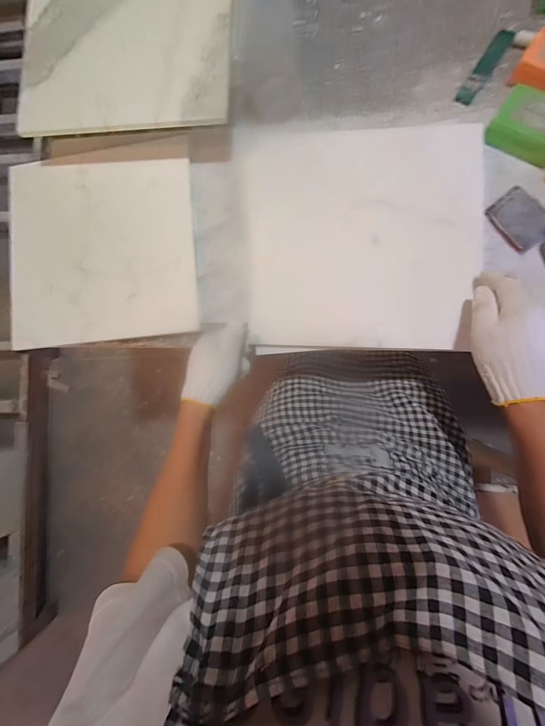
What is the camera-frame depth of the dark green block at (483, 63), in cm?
41.1
